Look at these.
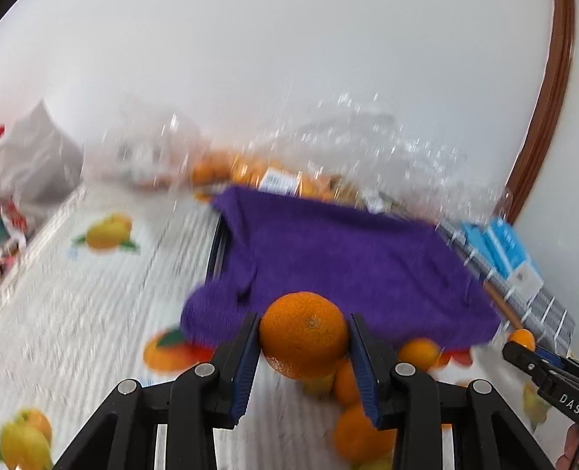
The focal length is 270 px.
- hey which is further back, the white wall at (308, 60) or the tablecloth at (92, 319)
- The white wall.
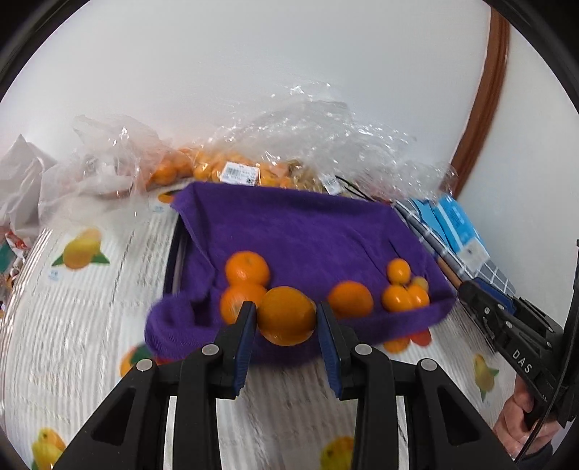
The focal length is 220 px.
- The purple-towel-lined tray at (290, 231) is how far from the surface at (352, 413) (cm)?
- Around 22.4cm.
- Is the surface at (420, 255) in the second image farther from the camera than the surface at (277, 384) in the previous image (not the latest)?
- Yes.
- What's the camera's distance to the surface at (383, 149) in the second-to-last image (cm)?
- Around 46.6cm.
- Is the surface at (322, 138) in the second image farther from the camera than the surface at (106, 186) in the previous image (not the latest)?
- Yes.
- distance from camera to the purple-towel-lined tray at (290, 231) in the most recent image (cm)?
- Around 29.1cm.
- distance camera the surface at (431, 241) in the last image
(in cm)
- Around 30.7cm.
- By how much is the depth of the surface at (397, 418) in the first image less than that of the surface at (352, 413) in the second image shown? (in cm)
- 8.6cm.
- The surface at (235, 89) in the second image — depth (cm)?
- Around 32.0cm.
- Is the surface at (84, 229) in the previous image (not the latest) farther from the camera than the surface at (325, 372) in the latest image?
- Yes.
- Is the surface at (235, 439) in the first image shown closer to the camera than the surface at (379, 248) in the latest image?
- Yes.
